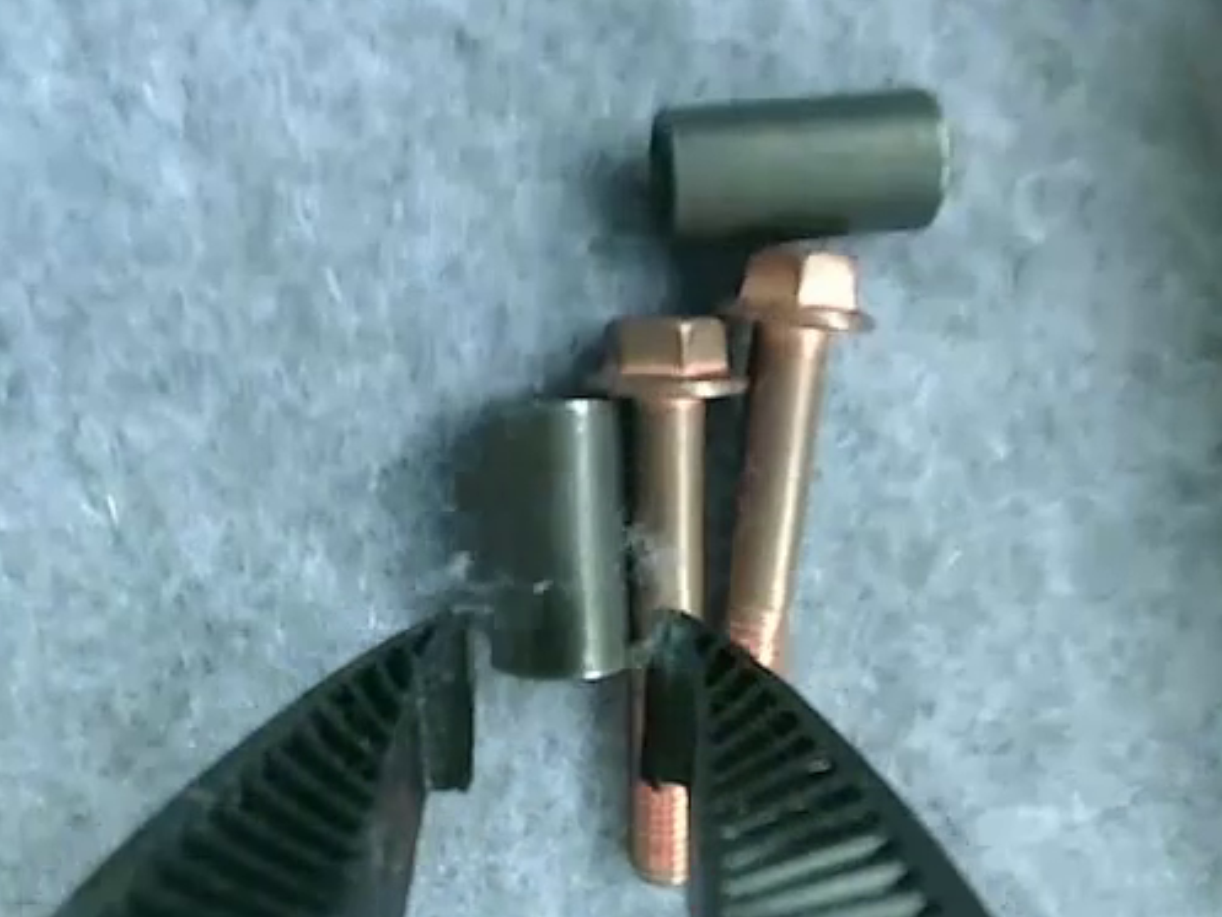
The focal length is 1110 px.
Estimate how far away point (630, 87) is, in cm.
14.6
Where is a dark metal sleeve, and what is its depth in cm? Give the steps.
Position in the image: (819, 163)
Edges: (652, 177), (949, 157)
Apparent size = √((949 - 652)² + (177 - 157)²) = 298 px
Physical size ≈ 3.6 cm
Distance = focal length × physical size / apparent size = 1110 × 3.6 / 298 = 13.4 cm
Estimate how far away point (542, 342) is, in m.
0.147
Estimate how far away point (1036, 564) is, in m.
0.153
